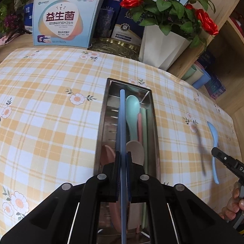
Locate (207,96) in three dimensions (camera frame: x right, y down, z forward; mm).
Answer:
(502, -152, 527)

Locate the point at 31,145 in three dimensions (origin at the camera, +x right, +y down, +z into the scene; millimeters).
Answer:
(-151, 38, 147)

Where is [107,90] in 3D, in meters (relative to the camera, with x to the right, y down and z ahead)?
(-0.026, -0.055, 0.198)

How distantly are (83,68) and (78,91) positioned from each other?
0.086 meters

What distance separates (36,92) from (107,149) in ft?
0.655

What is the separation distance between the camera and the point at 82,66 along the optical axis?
271 millimetres

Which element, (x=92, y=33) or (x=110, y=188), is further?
(x=92, y=33)

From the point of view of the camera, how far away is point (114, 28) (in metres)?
0.439

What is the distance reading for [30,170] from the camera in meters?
0.127

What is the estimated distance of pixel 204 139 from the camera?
0.286 meters

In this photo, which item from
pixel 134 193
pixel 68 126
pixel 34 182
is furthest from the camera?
pixel 68 126

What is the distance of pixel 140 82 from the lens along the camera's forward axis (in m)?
0.307

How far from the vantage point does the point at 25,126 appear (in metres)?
0.156

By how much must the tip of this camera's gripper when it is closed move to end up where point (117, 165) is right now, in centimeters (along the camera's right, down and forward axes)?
(-0.4, -0.4, -4.2)

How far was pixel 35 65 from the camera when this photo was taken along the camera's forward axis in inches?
8.96

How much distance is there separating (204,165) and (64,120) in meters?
0.355

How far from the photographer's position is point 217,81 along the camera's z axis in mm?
485

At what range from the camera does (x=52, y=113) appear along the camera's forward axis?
0.611ft

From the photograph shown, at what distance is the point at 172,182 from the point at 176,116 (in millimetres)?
170

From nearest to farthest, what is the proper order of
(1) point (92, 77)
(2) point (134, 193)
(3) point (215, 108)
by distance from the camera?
(2) point (134, 193) → (1) point (92, 77) → (3) point (215, 108)

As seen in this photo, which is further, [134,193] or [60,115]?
[60,115]

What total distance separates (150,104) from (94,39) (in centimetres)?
43.1

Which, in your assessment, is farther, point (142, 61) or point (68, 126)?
point (142, 61)

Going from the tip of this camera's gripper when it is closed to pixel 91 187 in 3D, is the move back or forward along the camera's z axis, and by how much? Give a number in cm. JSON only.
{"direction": "back", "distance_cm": 6.8}

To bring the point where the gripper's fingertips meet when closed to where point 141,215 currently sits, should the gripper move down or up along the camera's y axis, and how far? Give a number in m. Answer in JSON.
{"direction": "down", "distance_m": 0.110}

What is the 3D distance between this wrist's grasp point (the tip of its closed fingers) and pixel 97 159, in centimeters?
3.3

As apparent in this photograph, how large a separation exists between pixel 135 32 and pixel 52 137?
58.8 centimetres
